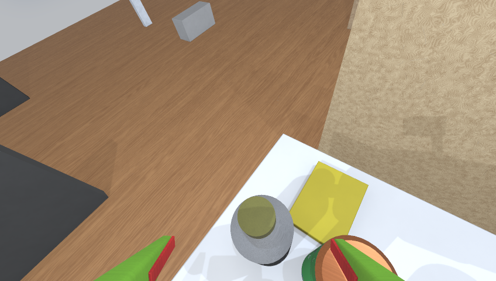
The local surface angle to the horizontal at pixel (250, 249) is 58 deg.
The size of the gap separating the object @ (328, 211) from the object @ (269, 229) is 0.5 centimeters.
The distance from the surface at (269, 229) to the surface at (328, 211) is 15.4 centimeters.
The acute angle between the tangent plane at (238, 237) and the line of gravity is 32 deg.
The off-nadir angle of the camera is 35 deg.
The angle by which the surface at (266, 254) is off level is 58 deg.
